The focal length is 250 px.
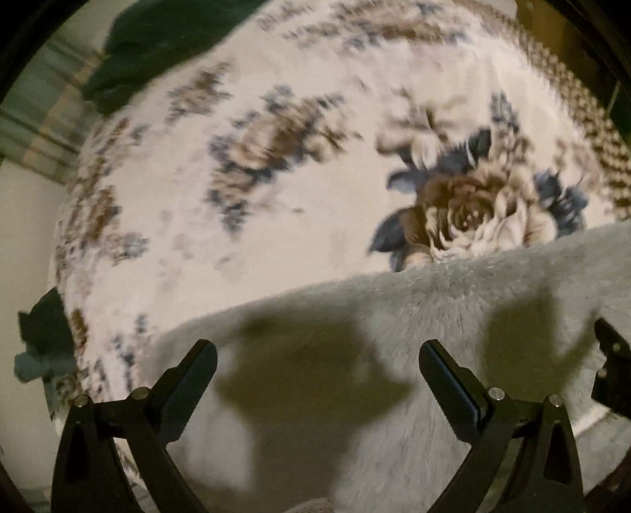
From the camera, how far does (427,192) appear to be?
0.222 meters

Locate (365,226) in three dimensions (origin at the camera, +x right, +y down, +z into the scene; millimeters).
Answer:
(48, -30, 235)

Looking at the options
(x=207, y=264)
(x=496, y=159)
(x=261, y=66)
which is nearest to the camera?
(x=496, y=159)

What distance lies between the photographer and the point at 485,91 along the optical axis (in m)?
0.219

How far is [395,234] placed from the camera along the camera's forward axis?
0.731 feet

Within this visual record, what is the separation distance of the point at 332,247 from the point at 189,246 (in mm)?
195

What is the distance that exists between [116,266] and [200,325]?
0.855ft

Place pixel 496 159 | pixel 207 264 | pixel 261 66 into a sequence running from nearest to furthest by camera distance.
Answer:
pixel 496 159 → pixel 207 264 → pixel 261 66

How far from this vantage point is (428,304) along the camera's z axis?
198 millimetres

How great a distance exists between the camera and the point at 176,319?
0.922ft

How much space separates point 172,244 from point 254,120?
0.217 metres

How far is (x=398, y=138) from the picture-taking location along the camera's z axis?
245mm

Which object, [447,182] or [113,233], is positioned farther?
[113,233]

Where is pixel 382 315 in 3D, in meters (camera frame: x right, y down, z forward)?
(0.060, 0.053, 0.209)

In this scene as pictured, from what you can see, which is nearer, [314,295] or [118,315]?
[314,295]

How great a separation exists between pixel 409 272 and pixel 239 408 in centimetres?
23.1

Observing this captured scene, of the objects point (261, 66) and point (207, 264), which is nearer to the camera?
point (207, 264)

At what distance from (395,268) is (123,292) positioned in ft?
1.417

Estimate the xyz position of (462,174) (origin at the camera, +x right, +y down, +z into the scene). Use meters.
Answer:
(0.155, -0.088, 0.214)

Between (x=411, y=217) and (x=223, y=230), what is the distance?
21.4 centimetres

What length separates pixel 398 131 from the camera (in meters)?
0.247

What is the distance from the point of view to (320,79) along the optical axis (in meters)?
0.302

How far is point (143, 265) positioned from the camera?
0.323 meters
